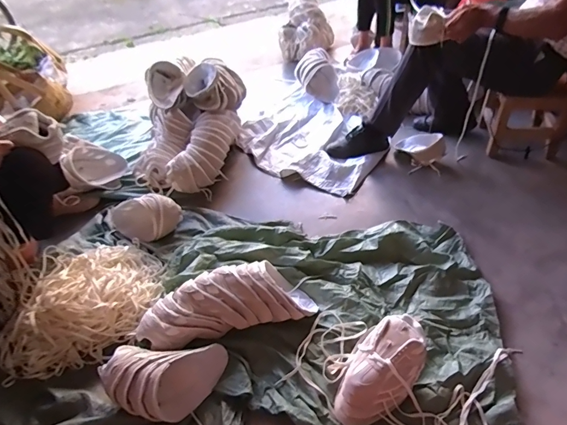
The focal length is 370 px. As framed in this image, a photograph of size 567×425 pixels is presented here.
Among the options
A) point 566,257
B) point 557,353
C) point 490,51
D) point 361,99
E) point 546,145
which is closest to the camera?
point 557,353

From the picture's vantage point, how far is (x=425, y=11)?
1.330 metres

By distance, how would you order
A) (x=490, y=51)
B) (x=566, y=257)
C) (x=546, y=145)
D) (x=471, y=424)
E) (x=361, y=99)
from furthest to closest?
(x=361, y=99) → (x=546, y=145) → (x=490, y=51) → (x=566, y=257) → (x=471, y=424)

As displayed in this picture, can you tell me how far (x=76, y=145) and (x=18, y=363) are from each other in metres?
0.870

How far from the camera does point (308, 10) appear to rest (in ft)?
7.273

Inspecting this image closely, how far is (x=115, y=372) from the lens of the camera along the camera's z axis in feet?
2.820

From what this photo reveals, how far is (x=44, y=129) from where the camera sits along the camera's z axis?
1.168 meters

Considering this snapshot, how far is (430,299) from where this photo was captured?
104.8 centimetres

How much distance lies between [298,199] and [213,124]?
45.2cm

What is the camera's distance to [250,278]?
1014 millimetres

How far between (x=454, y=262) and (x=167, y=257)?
92.9 centimetres

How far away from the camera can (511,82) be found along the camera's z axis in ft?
4.374

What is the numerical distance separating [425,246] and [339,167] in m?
0.539

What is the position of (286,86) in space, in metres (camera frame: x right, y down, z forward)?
(0.027, -0.700, 2.170)

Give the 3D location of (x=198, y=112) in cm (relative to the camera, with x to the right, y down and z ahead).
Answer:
(-36.1, -42.7, 170.8)

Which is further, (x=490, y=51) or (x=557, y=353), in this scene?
(x=490, y=51)

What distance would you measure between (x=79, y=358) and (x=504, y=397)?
1.118 meters

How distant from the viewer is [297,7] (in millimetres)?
2248

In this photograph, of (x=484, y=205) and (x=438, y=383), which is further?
(x=484, y=205)

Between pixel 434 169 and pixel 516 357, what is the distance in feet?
2.722

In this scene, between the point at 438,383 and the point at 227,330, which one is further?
the point at 227,330

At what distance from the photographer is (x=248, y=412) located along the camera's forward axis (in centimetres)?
88.4

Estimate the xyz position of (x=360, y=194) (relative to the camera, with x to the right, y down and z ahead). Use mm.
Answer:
(313, -69, 1474)
